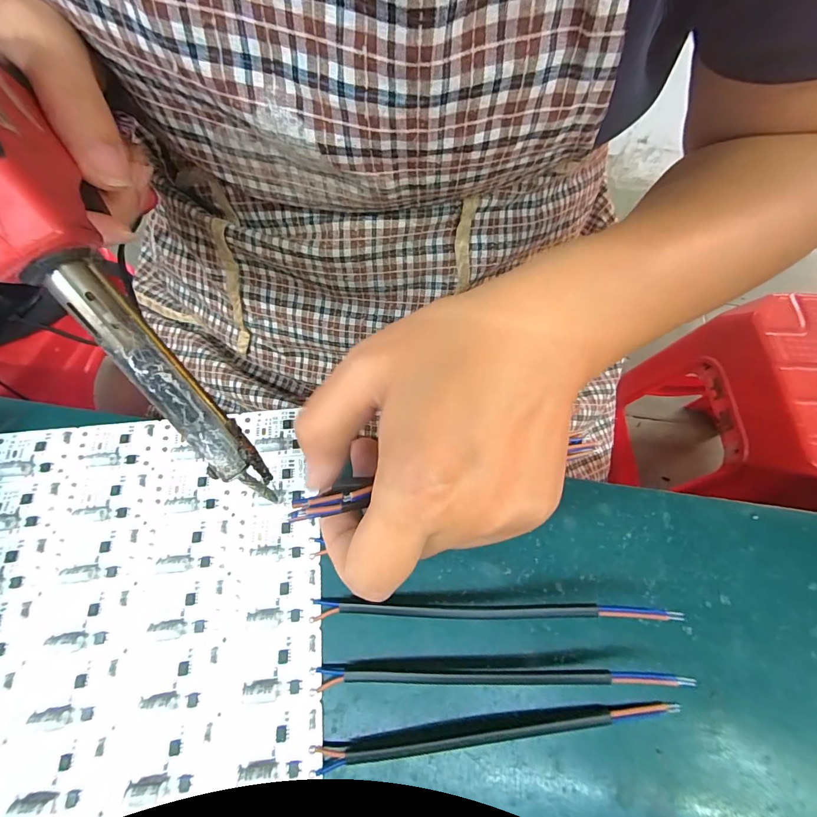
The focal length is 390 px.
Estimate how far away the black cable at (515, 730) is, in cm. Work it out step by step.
Edge pixels: (321, 757), (665, 702)
Actual size ≈ 13.4 cm
Apparent size = √((665 - 321)² + (757 - 702)²) = 348 px
Depth = focal length · actual size / apparent size = 390 · 13.4 / 348 = 15.0 cm
